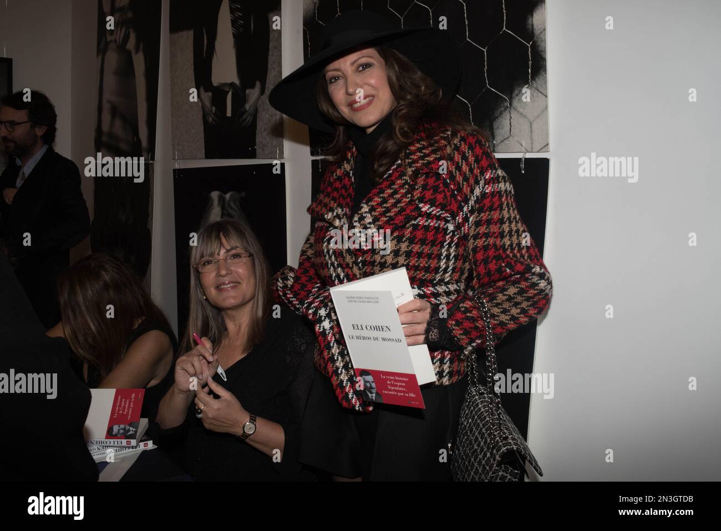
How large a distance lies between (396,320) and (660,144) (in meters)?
1.15

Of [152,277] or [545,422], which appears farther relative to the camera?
[152,277]

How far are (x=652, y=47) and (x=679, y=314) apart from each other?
2.75 ft

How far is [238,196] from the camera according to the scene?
2.79 metres

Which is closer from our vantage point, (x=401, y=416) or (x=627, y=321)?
(x=401, y=416)

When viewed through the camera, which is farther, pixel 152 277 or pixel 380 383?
pixel 152 277

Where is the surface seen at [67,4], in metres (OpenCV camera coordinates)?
(-1.88, -1.67, 3.78)

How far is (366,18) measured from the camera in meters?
1.70

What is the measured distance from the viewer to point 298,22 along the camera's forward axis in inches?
101

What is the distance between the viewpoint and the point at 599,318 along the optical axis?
1.94 metres

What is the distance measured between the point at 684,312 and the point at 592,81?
795 mm

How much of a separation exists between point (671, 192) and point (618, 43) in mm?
505

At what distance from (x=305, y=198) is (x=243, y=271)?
63cm

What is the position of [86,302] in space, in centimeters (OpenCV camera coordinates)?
(-108, 15, 232)

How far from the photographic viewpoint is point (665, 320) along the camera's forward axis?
185 cm

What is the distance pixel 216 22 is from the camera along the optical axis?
2838 millimetres

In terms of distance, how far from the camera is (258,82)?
2.69 metres

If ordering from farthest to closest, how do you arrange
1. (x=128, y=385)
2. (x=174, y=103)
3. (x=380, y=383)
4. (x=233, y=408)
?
1. (x=174, y=103)
2. (x=128, y=385)
3. (x=233, y=408)
4. (x=380, y=383)

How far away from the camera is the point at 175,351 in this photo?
8.02ft

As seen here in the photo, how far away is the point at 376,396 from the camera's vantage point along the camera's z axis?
1410mm

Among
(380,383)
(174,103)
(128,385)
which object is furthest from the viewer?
(174,103)

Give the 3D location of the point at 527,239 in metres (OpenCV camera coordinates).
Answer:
(0.41, -0.06, 1.46)
